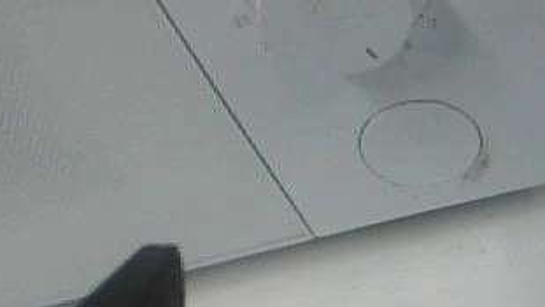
Give your best guess for how wide the round button at (419, 142) is. [cm]
=> The round button at (419, 142) is roughly 3.6 centimeters across.
How far does the dial at (337, 11) sit from the round button at (419, 142), in cm?
=> The dial at (337, 11) lies at a distance from the round button at (419, 142) of about 6.5 centimeters.
The dial at (337, 11) — depth, in cm?
=> The range from the camera to the dial at (337, 11) is 20.5 centimeters.
camera to the round button at (419, 142) distance pls
[cm]
=> The z-distance from the camera to the round button at (419, 142) is 25.5 centimeters.
